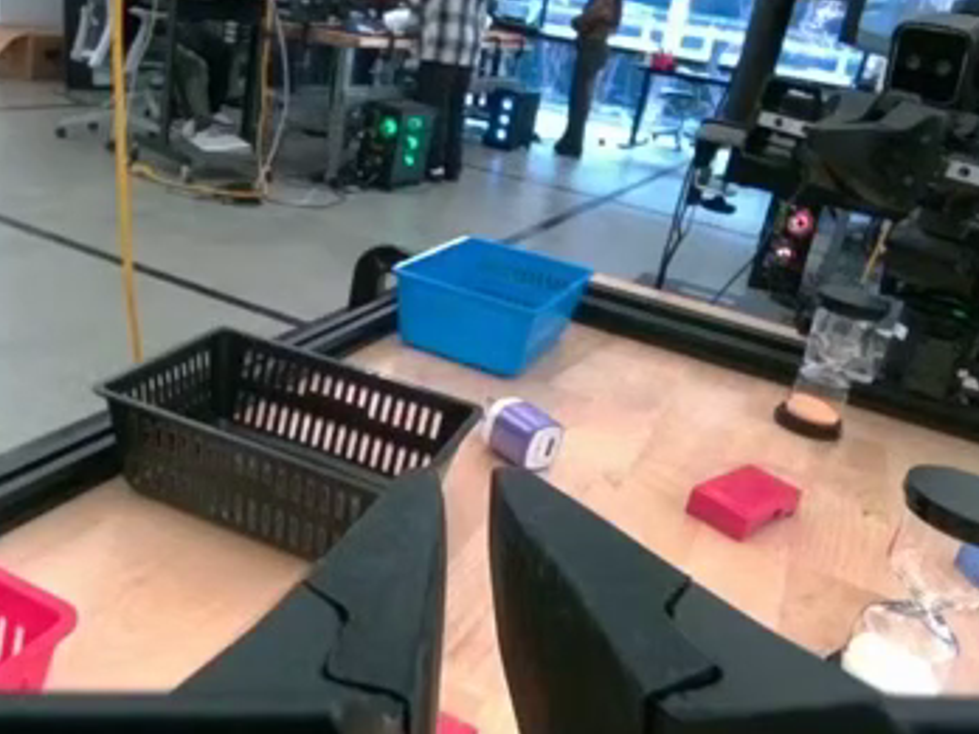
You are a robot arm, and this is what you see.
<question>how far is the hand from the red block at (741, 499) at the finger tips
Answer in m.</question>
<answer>approx. 0.425 metres</answer>
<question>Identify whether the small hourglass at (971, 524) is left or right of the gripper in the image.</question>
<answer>right</answer>
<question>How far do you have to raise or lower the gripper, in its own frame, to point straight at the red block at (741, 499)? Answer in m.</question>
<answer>0.191 metres down</answer>
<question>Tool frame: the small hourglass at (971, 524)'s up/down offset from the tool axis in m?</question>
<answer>0.115 metres down</answer>
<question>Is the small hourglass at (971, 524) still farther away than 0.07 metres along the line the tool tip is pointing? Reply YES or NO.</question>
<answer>YES</answer>
